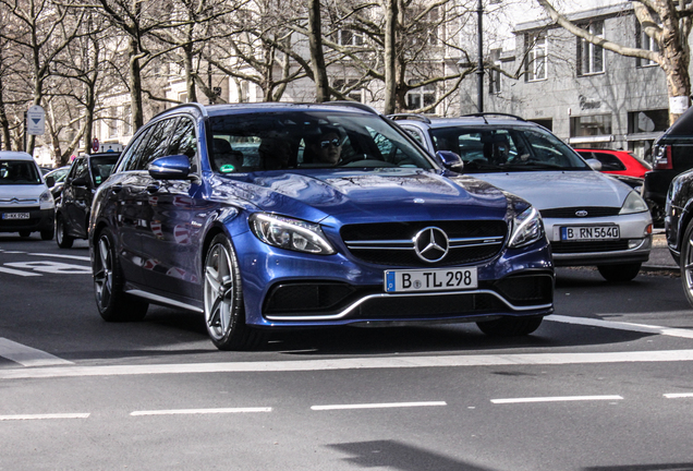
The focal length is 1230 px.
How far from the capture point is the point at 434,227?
705cm

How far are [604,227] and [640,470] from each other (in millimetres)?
7070

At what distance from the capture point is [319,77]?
25438 millimetres

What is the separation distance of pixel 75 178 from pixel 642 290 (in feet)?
45.0

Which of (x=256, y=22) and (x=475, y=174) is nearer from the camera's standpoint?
(x=475, y=174)

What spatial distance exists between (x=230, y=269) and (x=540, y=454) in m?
3.07

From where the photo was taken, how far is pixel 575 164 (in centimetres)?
1273

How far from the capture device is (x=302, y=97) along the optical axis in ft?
220

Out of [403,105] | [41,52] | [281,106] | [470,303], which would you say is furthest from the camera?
[41,52]

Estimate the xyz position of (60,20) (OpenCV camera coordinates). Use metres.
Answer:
(-10.35, -7.79, 44.50)

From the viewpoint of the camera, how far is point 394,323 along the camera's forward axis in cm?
709

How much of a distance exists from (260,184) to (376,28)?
30701 millimetres

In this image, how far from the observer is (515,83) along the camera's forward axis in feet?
153

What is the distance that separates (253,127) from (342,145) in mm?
634

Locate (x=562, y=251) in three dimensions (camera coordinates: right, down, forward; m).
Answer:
(1.97, 0.14, 11.18)

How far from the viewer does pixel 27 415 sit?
5.60 m

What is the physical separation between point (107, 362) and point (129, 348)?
0.67 metres

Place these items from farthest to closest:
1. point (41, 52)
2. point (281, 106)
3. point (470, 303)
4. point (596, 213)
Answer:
point (41, 52) > point (596, 213) > point (281, 106) > point (470, 303)

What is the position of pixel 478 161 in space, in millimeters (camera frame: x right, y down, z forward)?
(1364, -758, 12664)

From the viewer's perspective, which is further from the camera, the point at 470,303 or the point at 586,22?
the point at 586,22

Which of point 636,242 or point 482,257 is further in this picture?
point 636,242

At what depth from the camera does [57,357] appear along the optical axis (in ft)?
25.0

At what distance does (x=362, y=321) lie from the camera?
277 inches
